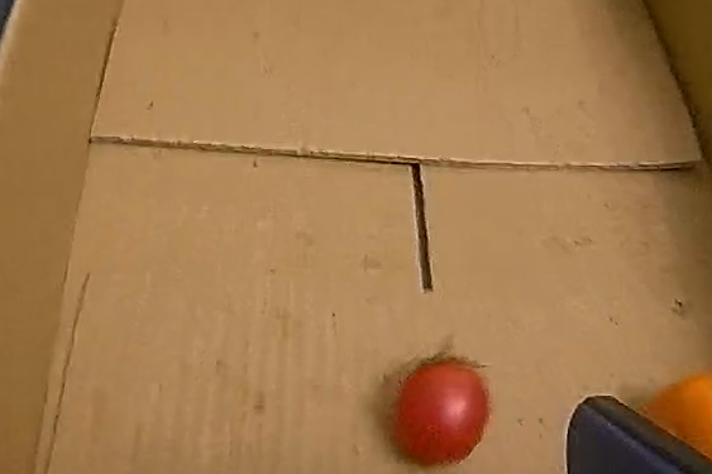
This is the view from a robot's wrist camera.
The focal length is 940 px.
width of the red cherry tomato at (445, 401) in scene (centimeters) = 3
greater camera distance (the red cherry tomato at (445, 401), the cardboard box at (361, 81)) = cardboard box
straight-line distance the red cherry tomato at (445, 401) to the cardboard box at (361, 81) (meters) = 0.17
